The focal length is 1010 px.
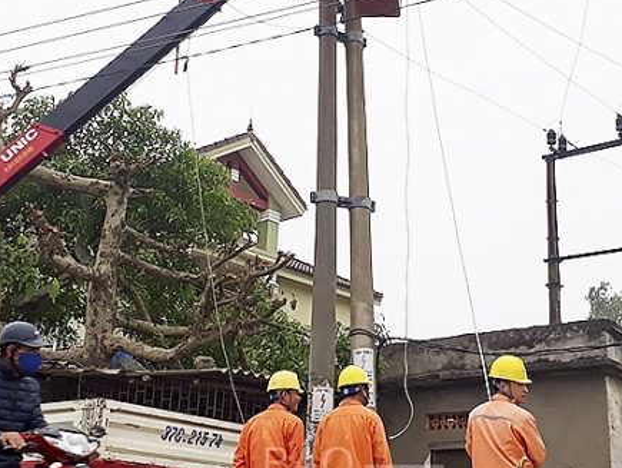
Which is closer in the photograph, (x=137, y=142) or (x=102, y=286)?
(x=102, y=286)

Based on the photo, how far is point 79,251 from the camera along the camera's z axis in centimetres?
1632

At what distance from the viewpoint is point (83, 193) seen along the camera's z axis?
15026 mm

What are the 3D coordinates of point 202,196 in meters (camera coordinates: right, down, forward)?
(-1.69, -0.58, 15.83)

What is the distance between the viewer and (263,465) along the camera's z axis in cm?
779

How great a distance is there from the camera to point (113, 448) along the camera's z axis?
25.9 feet

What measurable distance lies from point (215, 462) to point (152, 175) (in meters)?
8.51

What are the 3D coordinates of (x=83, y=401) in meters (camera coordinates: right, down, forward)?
(-1.76, 1.30, 7.98)

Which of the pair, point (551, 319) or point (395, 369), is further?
point (551, 319)

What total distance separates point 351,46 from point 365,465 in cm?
514

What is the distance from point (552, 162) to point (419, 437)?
6.75 m

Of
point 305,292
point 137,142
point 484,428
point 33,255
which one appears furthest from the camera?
point 305,292

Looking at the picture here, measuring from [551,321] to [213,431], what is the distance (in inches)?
393

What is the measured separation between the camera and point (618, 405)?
42.3 feet

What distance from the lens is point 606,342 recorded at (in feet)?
42.8

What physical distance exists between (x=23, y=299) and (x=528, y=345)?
7668 millimetres

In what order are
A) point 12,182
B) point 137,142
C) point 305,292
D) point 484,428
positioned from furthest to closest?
point 305,292
point 137,142
point 12,182
point 484,428

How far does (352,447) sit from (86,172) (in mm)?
10473

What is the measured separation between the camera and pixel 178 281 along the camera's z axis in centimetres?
1384

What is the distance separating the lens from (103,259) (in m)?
13.1

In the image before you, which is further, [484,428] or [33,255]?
[33,255]

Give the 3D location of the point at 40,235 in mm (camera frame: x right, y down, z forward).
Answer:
(-3511, 14, 13343)

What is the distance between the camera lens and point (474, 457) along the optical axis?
733cm
